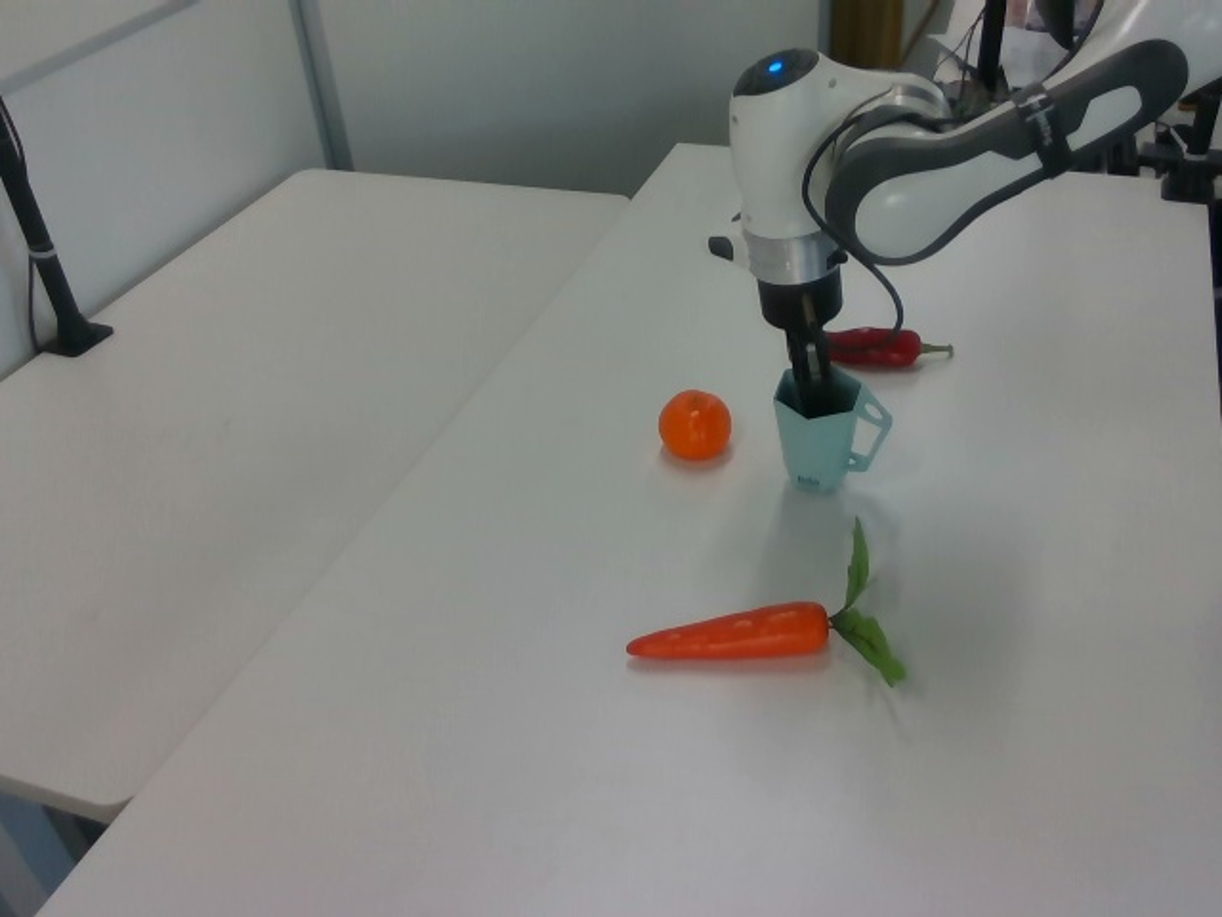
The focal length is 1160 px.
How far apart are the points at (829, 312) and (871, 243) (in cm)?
17.0
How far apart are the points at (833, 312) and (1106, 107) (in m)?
0.297
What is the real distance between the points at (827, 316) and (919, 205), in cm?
20.4
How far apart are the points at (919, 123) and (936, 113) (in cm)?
3.5
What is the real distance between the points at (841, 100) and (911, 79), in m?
0.065
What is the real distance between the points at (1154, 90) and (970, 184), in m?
0.132
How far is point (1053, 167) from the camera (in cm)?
83.4
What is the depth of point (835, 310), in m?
1.041
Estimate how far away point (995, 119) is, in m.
0.824
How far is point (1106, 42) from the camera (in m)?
0.803
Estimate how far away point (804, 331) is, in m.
1.043
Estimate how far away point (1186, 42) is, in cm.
79.6
